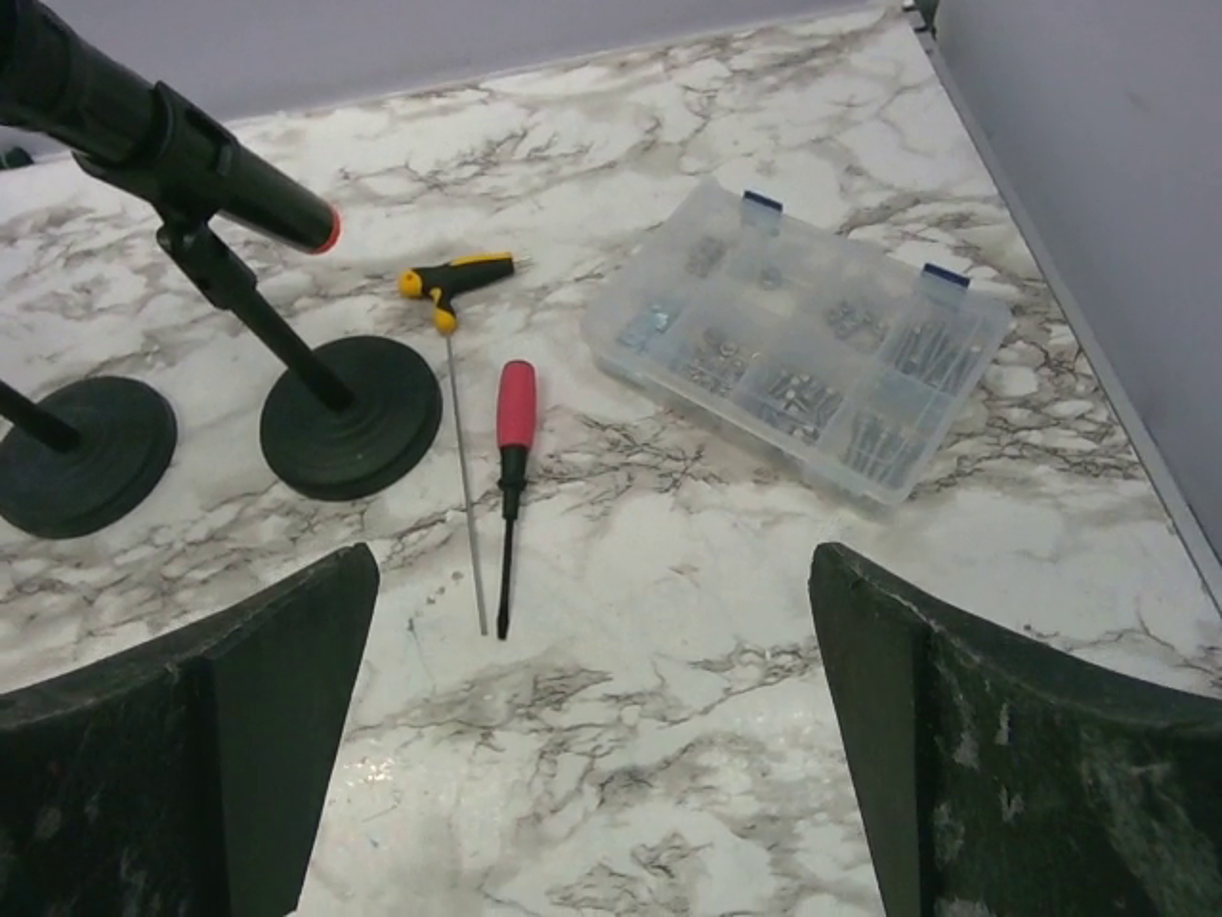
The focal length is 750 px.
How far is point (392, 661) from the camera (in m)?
0.391
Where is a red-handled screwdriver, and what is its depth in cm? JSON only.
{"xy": [516, 402], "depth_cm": 43.4}
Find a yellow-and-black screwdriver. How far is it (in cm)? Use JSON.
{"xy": [451, 277], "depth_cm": 49.5}
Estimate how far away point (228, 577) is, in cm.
42.4
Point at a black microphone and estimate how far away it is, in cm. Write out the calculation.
Pixel: (138, 134)
Endpoints: (124, 188), (183, 98)
Size in pixels = sqrt((183 - 124)^2 + (188 - 98)^2) = 108 px
Real size ≈ 4.2 cm
Distance from the camera = focal length * real size / size in pixels = 750 * 4.2 / 108 = 29.2 cm
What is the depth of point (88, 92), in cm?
25.1
